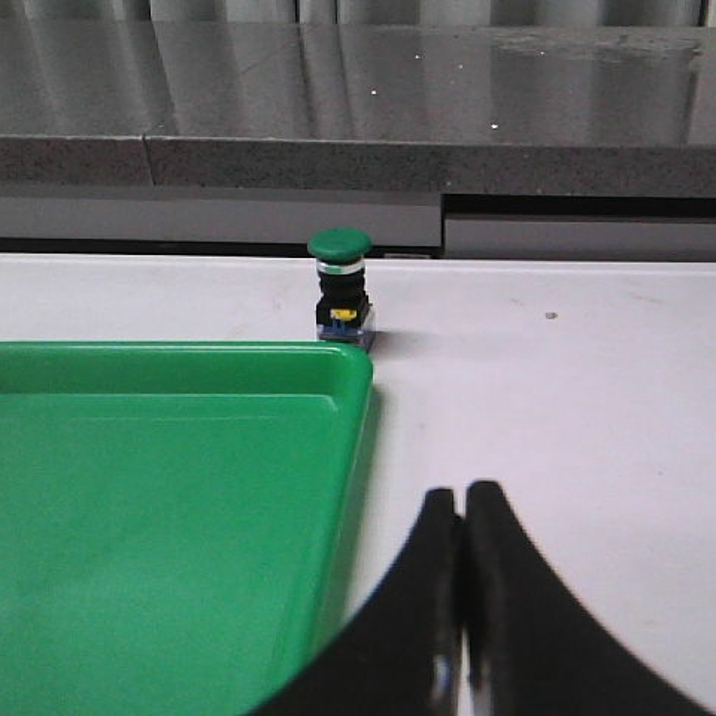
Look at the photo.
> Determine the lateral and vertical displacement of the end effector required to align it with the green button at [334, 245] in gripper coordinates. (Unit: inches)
Left 3.1in, then down 1.2in.
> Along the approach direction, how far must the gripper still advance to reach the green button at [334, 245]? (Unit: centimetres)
About 33.3cm.
